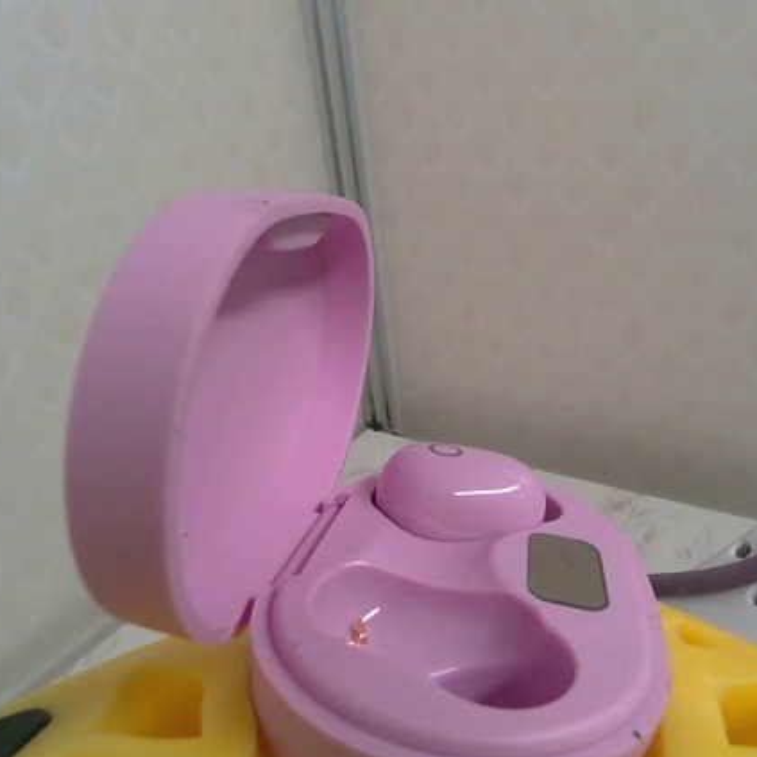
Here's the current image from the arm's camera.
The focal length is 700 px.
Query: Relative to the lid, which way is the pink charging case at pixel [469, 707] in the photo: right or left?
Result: right
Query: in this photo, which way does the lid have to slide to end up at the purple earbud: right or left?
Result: right
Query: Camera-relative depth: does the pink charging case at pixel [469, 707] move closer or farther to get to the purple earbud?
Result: farther
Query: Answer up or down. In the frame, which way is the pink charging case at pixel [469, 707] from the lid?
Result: down
